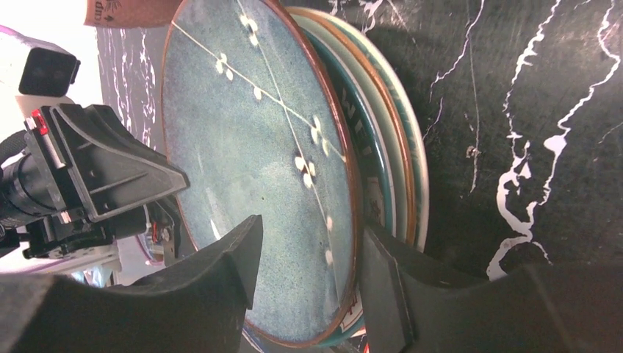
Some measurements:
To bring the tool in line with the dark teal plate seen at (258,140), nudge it left.
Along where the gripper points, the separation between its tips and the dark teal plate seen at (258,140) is 6.9 cm.
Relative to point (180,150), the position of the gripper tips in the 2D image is lower.
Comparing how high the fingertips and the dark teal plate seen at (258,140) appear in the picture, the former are lower.
